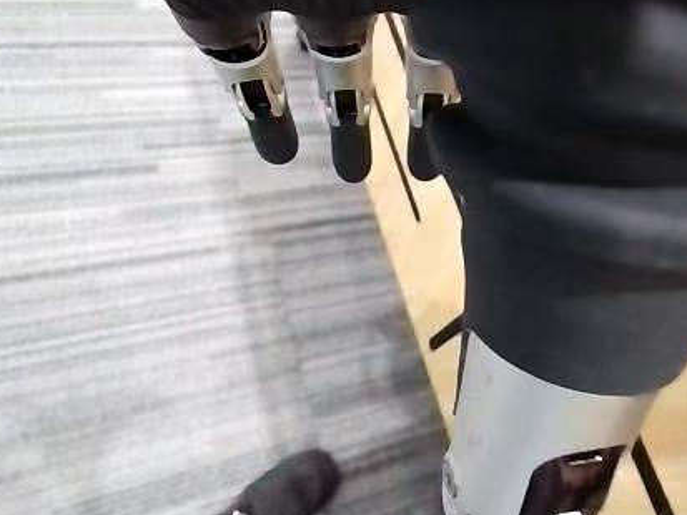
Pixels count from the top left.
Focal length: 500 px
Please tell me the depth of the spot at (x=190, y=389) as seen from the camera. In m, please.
Looks like 0.576 m.
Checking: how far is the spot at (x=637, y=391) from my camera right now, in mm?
It's 64 mm away.
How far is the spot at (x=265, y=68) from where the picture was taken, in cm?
Around 14.4 cm.
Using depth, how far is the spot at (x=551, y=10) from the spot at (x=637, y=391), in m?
About 0.050 m.
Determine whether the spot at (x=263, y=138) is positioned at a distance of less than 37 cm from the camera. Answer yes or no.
Yes.
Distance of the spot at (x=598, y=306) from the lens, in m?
It's about 0.058 m away.
